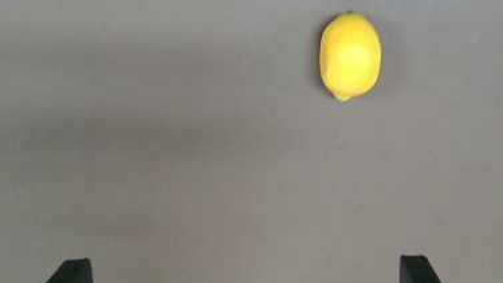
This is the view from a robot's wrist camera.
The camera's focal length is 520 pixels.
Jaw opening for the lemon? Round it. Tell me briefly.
0.06 m wide.
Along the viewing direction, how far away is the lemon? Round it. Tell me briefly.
Looks like 0.51 m.
